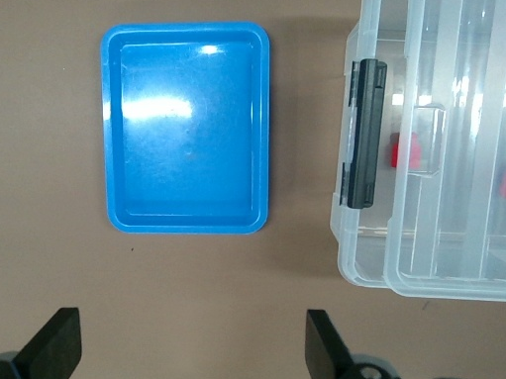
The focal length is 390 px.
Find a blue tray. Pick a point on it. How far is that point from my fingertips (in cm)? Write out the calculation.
Where the fingertips would meet: at (192, 332), depth ≈ 16.4 cm
Blue tray: at (186, 84), depth ≈ 62.7 cm
Forward = object depth − fingertip depth = 62.7 − 16.4 = 46.3 cm
Right of the fingertips ≈ -3.9 cm
Down from the fingertips ≈ -23.0 cm
Distance = √(forward² + right² + down²) = √(46.3² + (-3.9)² + (-23.0)²) = 51.8 cm
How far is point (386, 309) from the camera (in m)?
0.666
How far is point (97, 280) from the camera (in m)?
0.681
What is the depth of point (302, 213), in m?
0.649
